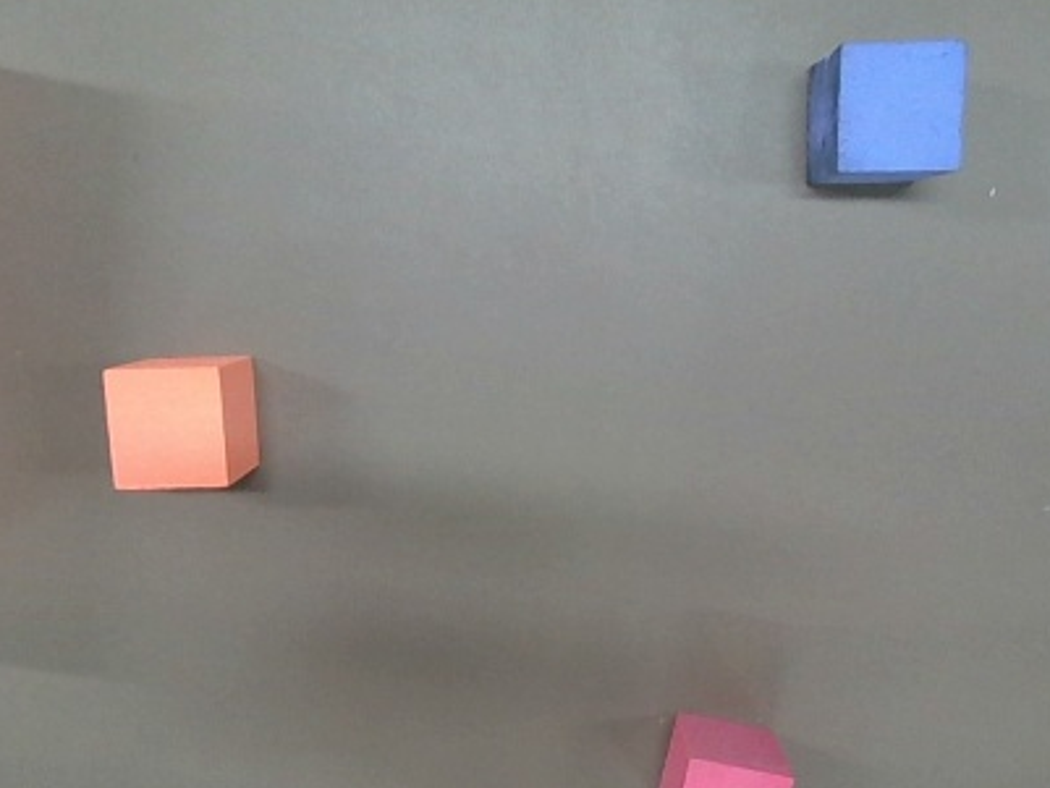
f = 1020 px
(1) How much is the width of the blue block @ column 888, row 100 in centimeters? Round it.
Solution: 7
